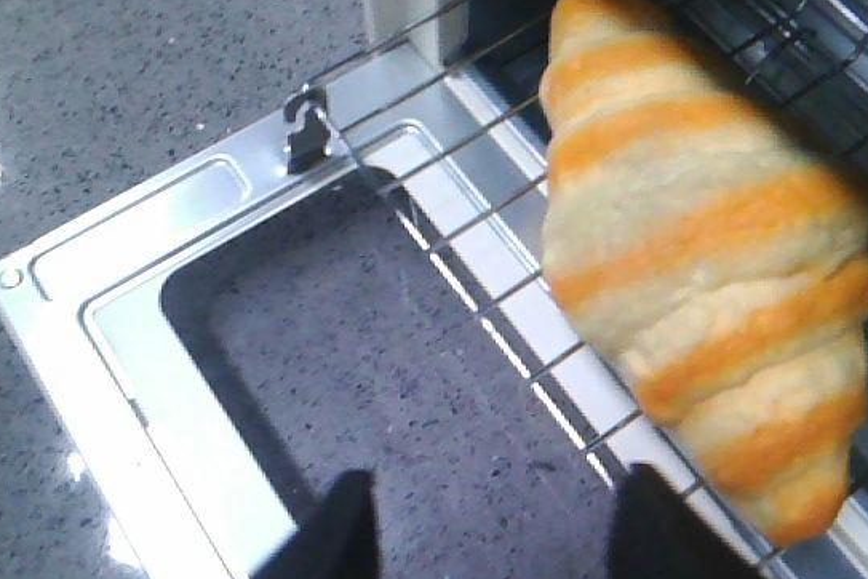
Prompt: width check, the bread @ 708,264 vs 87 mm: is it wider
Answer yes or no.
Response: no

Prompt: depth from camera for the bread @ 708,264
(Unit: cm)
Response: It's 16.7 cm away.

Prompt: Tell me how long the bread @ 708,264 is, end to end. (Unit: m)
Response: Maybe 0.112 m.

